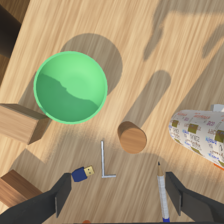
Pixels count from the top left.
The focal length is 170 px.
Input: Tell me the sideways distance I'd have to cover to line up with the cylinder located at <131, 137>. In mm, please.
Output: I'd say 15 mm right.
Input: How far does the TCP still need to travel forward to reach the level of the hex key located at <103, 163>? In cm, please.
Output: 11.6 cm from the fingertips.
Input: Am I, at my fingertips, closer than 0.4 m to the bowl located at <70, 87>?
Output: yep
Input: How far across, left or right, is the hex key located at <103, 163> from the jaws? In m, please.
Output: Best guess: 0.022 m left.
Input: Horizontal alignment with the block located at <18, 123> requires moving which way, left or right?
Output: My answer: left.
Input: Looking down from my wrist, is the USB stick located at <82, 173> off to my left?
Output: yep
